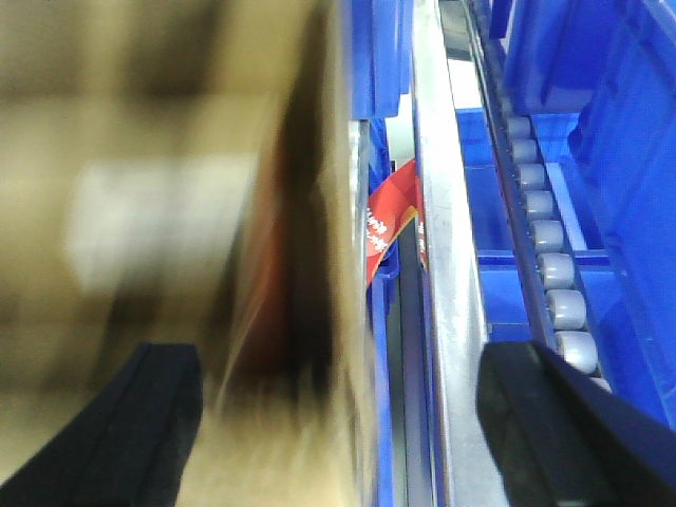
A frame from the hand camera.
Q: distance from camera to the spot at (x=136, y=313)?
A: around 32.3 centimeters
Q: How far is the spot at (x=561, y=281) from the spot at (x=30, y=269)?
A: around 37.7 centimeters
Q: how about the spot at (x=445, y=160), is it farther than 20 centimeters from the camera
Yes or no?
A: yes
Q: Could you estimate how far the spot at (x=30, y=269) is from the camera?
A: around 32.7 centimeters
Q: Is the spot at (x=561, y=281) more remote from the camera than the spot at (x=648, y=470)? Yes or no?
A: yes
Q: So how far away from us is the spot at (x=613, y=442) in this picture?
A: around 7.4 centimeters
